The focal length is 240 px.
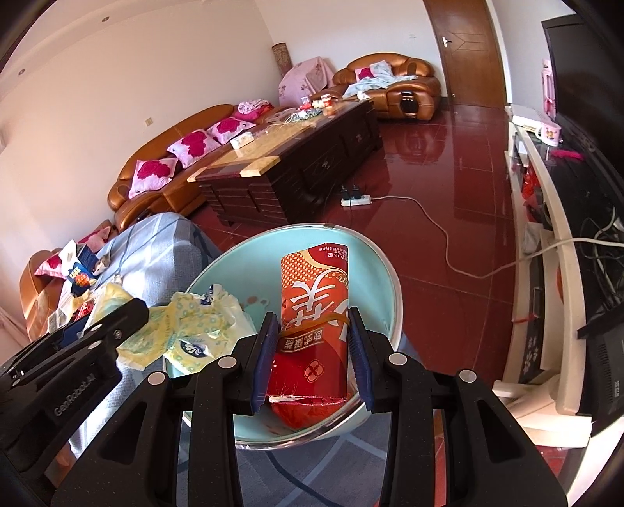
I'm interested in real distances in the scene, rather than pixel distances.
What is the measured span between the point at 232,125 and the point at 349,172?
1.625 m

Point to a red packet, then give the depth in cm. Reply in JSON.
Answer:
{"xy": [314, 312], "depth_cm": 11.5}

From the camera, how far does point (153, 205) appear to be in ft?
5.479

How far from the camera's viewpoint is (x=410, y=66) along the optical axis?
199.1 centimetres

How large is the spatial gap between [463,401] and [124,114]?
3.267 m

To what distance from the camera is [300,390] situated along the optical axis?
0.303ft

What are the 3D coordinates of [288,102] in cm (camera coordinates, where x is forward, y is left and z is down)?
(306.4, 30.9, -228.2)

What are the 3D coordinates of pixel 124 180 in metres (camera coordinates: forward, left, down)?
(1.876, 1.917, -0.788)

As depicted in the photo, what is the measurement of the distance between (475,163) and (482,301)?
1.115m

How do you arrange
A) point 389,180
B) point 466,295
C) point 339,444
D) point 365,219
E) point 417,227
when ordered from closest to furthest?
point 339,444
point 466,295
point 417,227
point 365,219
point 389,180

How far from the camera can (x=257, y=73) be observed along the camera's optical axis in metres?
2.963

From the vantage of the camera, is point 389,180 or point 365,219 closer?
point 365,219

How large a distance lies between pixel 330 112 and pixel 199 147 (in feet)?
4.739

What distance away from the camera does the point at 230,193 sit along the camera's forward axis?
126.5cm

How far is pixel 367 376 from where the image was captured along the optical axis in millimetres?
72

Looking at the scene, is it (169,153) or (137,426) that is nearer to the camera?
(137,426)

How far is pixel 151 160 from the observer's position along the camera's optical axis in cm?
191.9

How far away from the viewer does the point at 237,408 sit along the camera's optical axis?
0.203 feet

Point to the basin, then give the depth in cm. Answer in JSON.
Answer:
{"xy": [234, 269], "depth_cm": 27.2}
